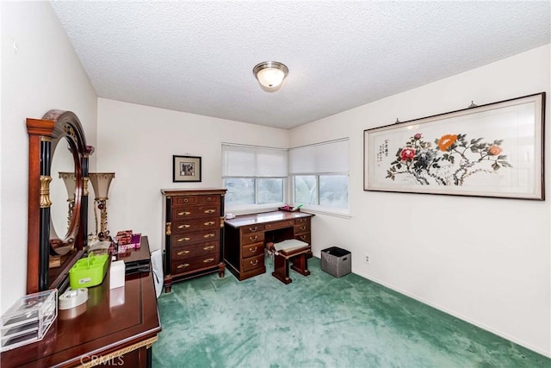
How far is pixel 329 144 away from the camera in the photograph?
3609 mm

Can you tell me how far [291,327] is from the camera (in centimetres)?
207

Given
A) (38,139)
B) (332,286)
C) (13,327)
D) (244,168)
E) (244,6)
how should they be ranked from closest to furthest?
1. (13,327)
2. (38,139)
3. (244,6)
4. (332,286)
5. (244,168)

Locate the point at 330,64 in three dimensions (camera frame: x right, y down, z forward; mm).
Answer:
(486, -1063, 1954)

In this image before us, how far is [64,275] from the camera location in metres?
1.27

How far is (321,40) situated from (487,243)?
2.30 metres

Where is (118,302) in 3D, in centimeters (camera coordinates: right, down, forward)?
(-84, 63, 117)

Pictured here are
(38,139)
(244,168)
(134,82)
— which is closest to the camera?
(38,139)

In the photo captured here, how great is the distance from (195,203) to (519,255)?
3.31m

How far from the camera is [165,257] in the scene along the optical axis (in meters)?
2.77

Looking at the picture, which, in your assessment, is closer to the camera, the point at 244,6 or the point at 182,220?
the point at 244,6

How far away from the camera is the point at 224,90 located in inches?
98.2

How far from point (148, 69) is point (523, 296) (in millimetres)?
3824

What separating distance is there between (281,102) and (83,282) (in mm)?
2597

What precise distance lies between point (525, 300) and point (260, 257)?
8.77 feet

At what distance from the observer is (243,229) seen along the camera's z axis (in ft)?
10.0

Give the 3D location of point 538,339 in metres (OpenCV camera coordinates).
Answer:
(2.12, 1.26, 1.77)

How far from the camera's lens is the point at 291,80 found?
2.27 metres

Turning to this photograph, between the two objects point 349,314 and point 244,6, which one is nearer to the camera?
point 244,6

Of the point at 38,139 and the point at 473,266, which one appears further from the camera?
the point at 473,266

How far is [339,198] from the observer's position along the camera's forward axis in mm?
3541

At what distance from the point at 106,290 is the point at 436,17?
264cm

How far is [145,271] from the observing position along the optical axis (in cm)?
160
